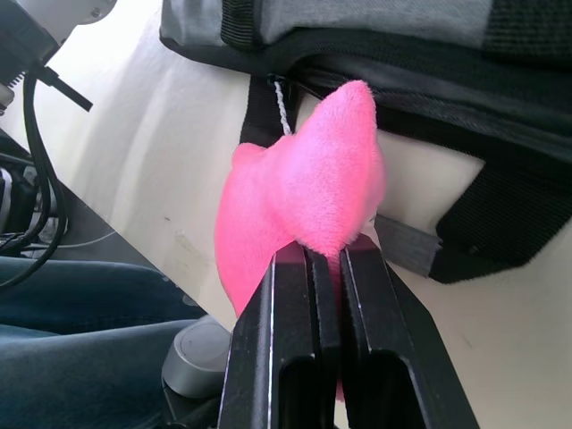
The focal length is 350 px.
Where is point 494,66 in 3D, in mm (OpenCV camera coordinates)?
(65, -46, 108)

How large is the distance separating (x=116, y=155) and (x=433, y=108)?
0.934 feet

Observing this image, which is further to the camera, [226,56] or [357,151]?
[226,56]

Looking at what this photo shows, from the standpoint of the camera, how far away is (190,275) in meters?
0.241

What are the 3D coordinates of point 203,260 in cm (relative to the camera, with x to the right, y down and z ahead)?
(-5.6, 3.1, 23.5)

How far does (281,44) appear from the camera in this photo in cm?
16.3

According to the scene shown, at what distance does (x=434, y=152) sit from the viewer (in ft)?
0.478

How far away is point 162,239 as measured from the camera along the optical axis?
0.264 metres

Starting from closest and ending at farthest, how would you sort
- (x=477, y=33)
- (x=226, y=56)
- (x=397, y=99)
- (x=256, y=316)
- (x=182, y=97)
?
(x=256, y=316)
(x=477, y=33)
(x=397, y=99)
(x=226, y=56)
(x=182, y=97)

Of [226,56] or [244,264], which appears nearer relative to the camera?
[244,264]

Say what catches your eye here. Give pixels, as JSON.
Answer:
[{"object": "white cord", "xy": [283, 117]}]

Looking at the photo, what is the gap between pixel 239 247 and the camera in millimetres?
115

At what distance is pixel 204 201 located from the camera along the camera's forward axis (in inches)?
9.53

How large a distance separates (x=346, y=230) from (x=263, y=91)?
0.484 ft

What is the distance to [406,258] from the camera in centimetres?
14.8

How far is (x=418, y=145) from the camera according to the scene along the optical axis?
150 mm

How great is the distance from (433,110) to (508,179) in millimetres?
36

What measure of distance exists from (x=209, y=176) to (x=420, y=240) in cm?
15.0
